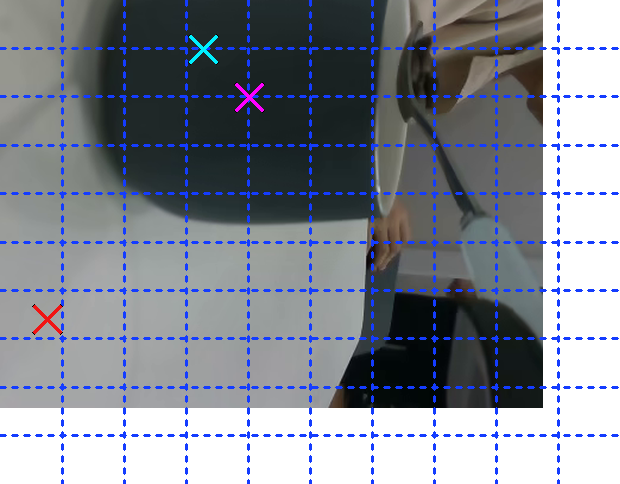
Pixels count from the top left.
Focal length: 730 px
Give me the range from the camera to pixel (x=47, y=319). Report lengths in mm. Its depth is about 220 millimetres.
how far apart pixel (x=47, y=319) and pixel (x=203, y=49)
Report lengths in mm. Just about 95 millimetres.
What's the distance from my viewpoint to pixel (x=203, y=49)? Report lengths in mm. 222 millimetres or so.
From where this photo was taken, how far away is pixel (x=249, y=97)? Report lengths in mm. 222 millimetres from the camera.
